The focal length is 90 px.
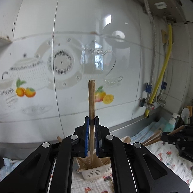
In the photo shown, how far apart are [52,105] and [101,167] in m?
0.23

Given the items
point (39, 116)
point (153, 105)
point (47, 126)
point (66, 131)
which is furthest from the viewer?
point (153, 105)

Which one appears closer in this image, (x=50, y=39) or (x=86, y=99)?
(x=50, y=39)

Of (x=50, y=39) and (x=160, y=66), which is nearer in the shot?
(x=50, y=39)

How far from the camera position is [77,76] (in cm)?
25.6

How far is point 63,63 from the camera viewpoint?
0.738 feet

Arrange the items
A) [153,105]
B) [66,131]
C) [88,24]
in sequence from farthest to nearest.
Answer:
[153,105] → [66,131] → [88,24]

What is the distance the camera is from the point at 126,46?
28.5 cm

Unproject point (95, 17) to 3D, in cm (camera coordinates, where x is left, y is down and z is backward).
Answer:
(-0.1, -24.5, -20.6)

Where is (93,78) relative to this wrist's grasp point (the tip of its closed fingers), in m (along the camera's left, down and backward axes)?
(0.003, -0.091, -0.148)

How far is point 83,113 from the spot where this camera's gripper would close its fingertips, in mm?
184

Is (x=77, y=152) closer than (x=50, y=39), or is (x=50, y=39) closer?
(x=77, y=152)

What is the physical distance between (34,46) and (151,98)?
0.56 metres

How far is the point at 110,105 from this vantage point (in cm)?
34.6

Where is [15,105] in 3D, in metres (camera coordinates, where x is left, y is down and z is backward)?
(0.246, 0.027, -0.197)

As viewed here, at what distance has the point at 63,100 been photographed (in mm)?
263

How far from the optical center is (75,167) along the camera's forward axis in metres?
0.29

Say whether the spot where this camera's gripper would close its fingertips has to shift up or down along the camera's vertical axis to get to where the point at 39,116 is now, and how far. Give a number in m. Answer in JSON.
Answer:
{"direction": "down", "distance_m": 0.029}

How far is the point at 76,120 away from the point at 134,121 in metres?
0.30

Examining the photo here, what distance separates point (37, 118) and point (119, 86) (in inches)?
12.16

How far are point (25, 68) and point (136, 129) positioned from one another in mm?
566

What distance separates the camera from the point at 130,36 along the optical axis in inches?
10.95

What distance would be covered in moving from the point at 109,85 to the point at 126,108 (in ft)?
0.49

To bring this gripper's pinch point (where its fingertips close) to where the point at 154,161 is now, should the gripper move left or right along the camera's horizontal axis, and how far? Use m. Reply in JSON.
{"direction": "right", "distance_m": 0.050}

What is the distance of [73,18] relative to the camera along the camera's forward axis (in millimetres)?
185

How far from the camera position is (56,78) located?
0.23 meters

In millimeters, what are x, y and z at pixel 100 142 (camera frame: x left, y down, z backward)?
(-4, 39, -72)
